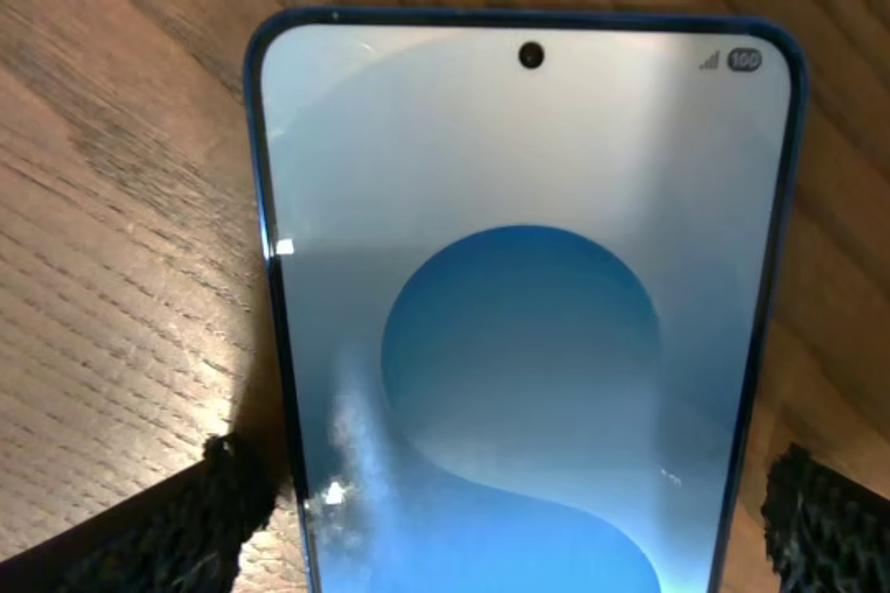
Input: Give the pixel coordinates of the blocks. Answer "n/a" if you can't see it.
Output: n/a
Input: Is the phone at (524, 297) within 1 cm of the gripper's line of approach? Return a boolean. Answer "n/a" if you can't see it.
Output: false
